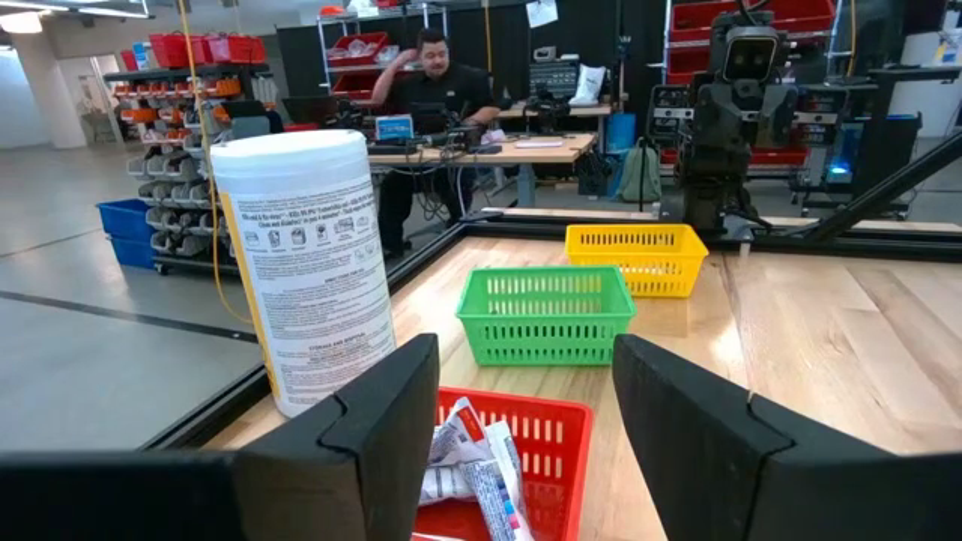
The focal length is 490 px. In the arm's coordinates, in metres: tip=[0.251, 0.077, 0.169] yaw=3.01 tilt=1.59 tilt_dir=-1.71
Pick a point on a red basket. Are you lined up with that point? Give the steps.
Red basket: pixel (549, 423)
Where the gripper would land if it went straight down: below the picture
Gap right in the picture ≈ 0.025 m
Gap up in the picture ≈ 0.159 m
Picture right, in the arm's axes = (cos(yaw), sin(yaw)) = (cos(3.01), sin(3.01)) = (-0.991, 0.131)
Picture up, in the arm's axes = (-sin(yaw), cos(yaw)) = (-0.131, -0.991)
Move = gap right × picture right + gap up × picture up = 0.025 × (-0.991, 0.131) + 0.159 × (-0.131, -0.991) = (-0.046, -0.154) m
Goal = tip + move = (0.251, 0.077) + (-0.046, -0.154) = (0.205, -0.077) m
Length of the move = √((-0.046)² + (-0.154)²) = 0.161 m
Lined up (within 0.02 m)? 0.161 ≥ 0.02, so no
